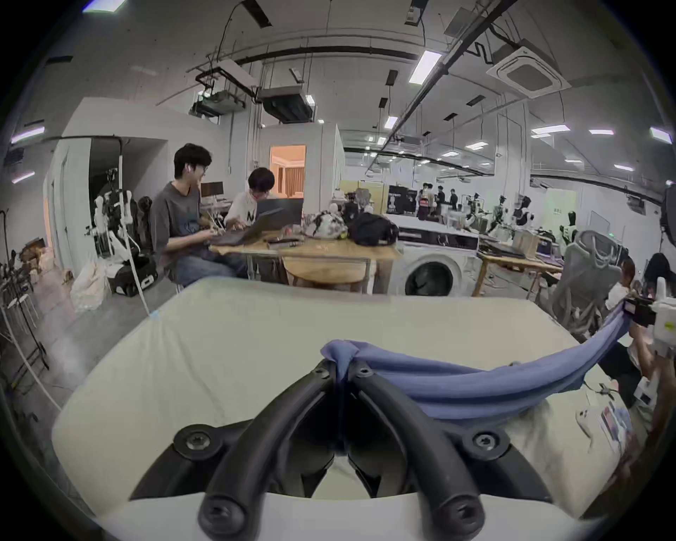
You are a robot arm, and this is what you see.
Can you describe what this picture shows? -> A black gripper holds one end of a blue cloth over a pale covered surface, with people at laptops and a front-loading washing machine in a large workspace behind.
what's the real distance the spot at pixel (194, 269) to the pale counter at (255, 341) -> approx. 754 mm
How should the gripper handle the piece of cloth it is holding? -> Keep a firm grip on the edge and move slowly so the fabric doesn't slip or snag.
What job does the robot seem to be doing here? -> Stretching out or folding cloth
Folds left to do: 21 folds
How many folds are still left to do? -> There are 21 folds left to do.
